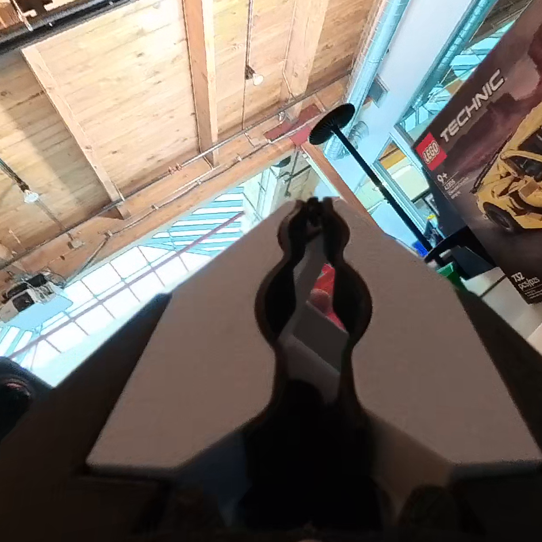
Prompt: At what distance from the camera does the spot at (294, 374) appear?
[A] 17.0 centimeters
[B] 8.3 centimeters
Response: [A]

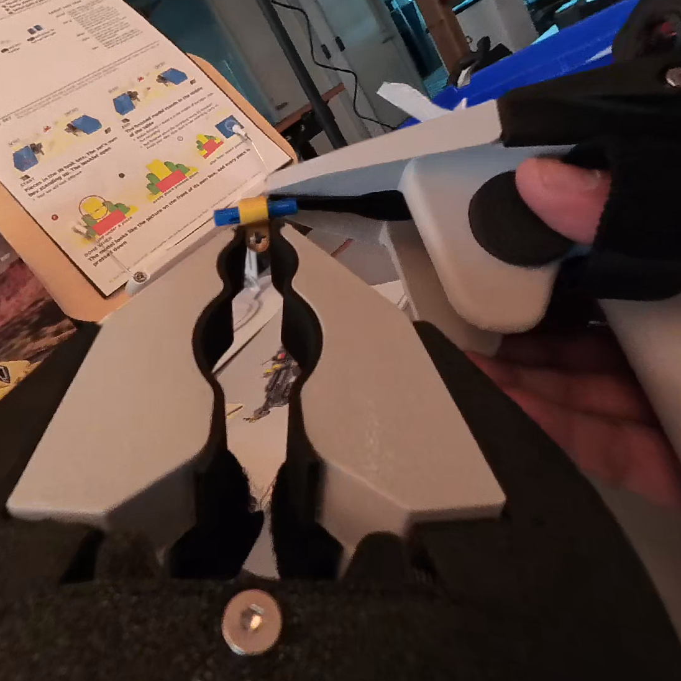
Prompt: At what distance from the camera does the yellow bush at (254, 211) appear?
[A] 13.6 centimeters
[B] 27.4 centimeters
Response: [A]

